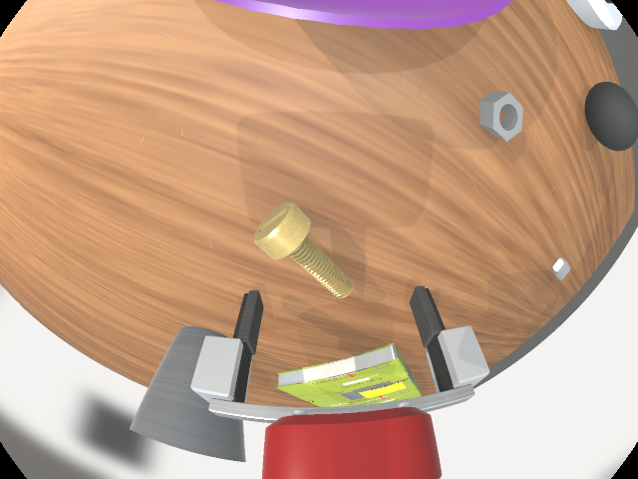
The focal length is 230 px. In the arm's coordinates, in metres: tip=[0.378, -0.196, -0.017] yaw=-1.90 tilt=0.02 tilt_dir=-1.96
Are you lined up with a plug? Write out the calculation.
Plug: pixel (560, 268)
Where the gripper would land: (336, 283)
Error right in the picture ≈ 0.210 m
Error up in the picture ≈ -0.003 m
Picture right, in the arm's axes = (cos(yaw), sin(yaw)) = (cos(-1.90), sin(-1.90)) = (-0.323, -0.946)
Picture up, in the arm's axes = (-sin(yaw), cos(yaw)) = (0.946, -0.323)
Move = error right * picture right + error up * picture up = 0.210 * (-0.323, -0.946) + (-0.003) * (0.946, -0.323) = (-0.071, -0.198) m
Goal = tip + move = (0.378, -0.196) + (-0.071, -0.198) = (0.307, -0.394) m
Length of the move = sqrt((-0.071)^2 + (-0.198)^2) = 0.210 m
Lined up (within 0.02 m)? 0.210 >= 0.02, so no
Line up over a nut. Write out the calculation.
Nut: pixel (508, 118)
Where the gripper would land: (336, 283)
Error right in the picture ≈ 0.077 m
Error up in the picture ≈ 0.100 m
Picture right, in the arm's axes = (cos(yaw), sin(yaw)) = (cos(-1.90), sin(-1.90)) = (-0.323, -0.946)
Picture up, in the arm's axes = (-sin(yaw), cos(yaw)) = (0.946, -0.323)
Move = error right * picture right + error up * picture up = 0.077 * (-0.323, -0.946) + 0.100 * (0.946, -0.323) = (0.070, -0.105) m
Goal = tip + move = (0.378, -0.196) + (0.070, -0.105) = (0.448, -0.301) m
Length of the move = sqrt(0.070^2 + (-0.105)^2) = 0.126 m
Lined up already (within 0.02 m)? 0.126 >= 0.02, so no
